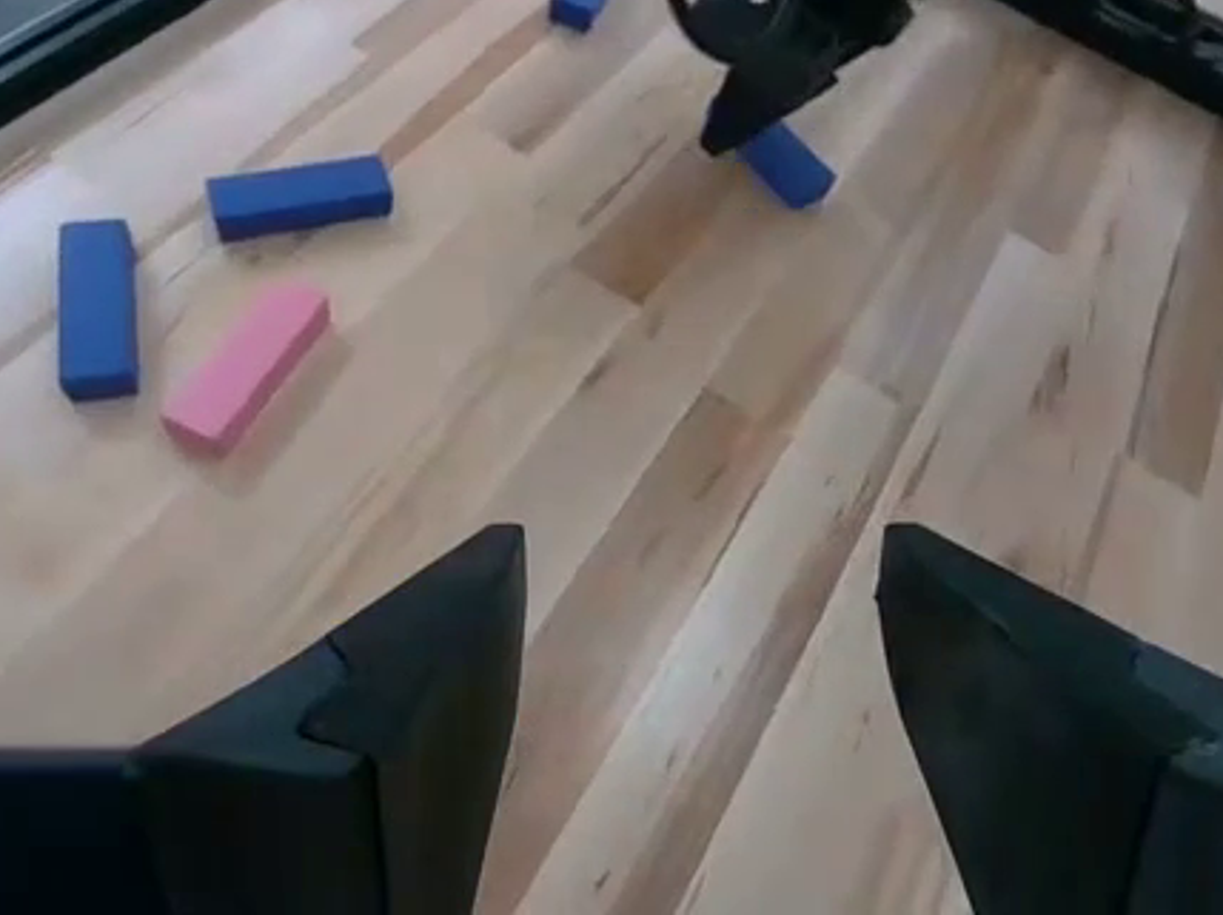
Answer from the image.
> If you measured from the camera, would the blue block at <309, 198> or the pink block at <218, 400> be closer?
The pink block
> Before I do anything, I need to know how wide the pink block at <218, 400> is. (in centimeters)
2.6 centimeters
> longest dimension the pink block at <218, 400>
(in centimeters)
7.8 centimeters
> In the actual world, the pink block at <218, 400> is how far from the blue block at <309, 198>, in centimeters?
10.5 centimeters
